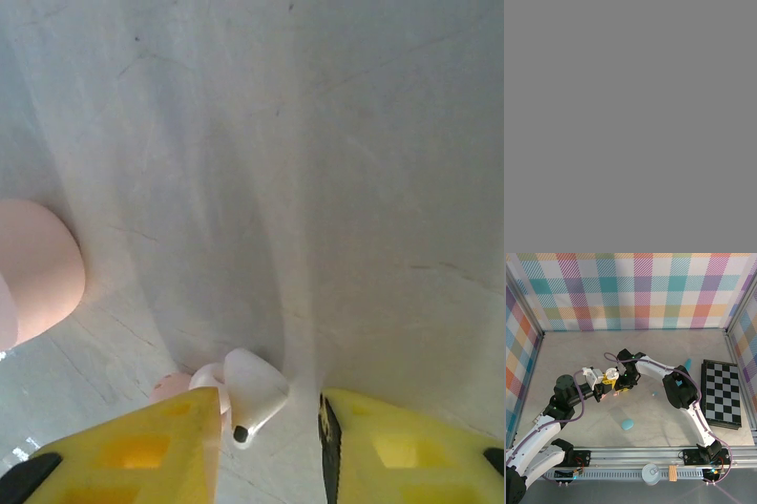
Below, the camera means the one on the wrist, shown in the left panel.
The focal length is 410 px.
### Does the surface at (70,275) appear deeper in the image than the surface at (195,44)? Return a boolean.
true

### Give me the depth of the pink case at (7,273). Report lengths in centimeters. Use a full sentence.
The distance between the lens and the pink case at (7,273) is 10.1 cm.

### distance from camera to the loose white earbud at (253,392) in centimeters? Use a full sentence.
The image puts the loose white earbud at (253,392) at a depth of 9.3 cm.

### What is the distance between the camera and the surface at (304,128) in centimeters? Use a full sentence.
The surface at (304,128) appears at a camera distance of 7.1 cm.

### What distance is the surface at (319,272) from the camera at in centimeters? Use a full sentence.
The z-distance from the camera to the surface at (319,272) is 8.0 cm.

### Quick one: depth of the surface at (194,199) in centimeters? Use a full sentence.
The camera depth at the surface at (194,199) is 9.0 cm.

